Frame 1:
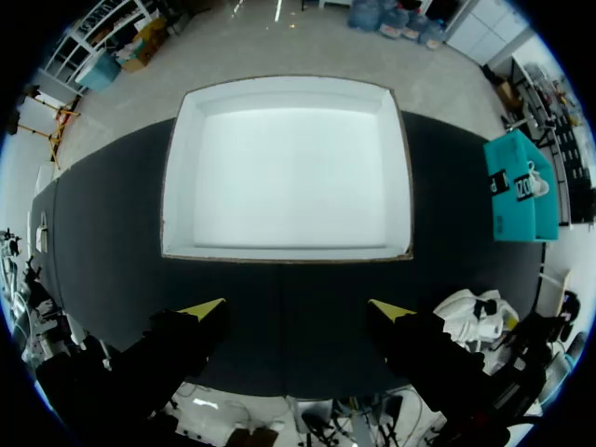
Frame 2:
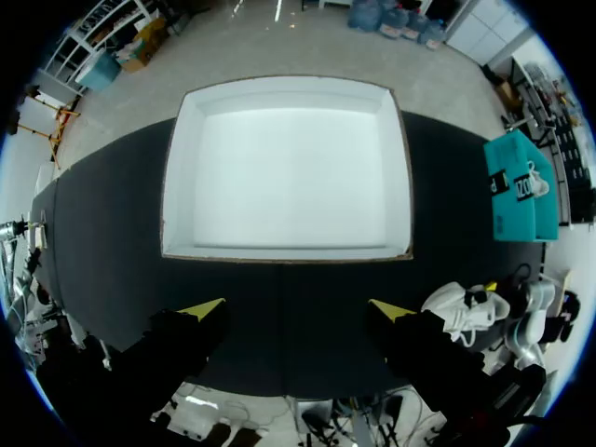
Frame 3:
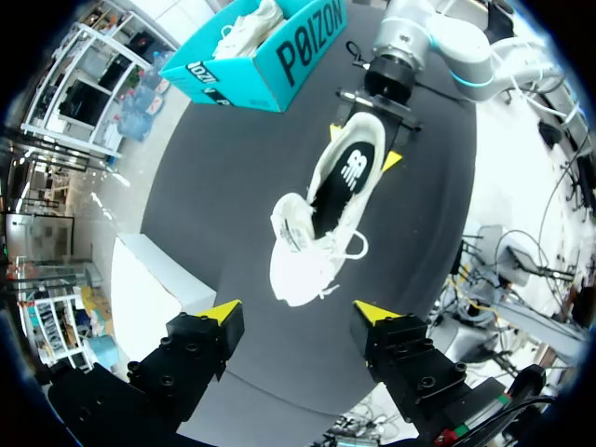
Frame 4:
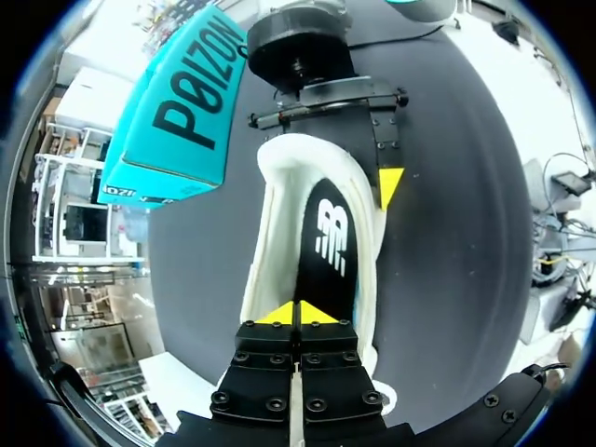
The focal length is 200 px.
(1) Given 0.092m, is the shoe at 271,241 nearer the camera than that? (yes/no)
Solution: No
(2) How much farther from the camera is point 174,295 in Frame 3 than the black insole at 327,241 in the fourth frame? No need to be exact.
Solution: 0.11m
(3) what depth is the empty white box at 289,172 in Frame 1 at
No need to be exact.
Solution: Around 0.35m
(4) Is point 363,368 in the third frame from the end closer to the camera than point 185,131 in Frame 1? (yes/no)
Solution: No
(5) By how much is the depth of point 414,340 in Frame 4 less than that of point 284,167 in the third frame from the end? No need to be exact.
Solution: 0.20m
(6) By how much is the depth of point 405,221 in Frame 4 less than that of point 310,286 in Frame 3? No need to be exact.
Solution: 0.10m
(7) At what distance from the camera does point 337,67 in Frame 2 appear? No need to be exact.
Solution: Around 0.44m
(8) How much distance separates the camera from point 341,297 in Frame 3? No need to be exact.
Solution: Around 0.31m
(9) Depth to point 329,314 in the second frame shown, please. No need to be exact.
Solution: Around 0.35m
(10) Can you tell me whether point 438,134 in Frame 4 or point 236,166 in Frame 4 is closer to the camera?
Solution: Point 438,134 in Frame 4
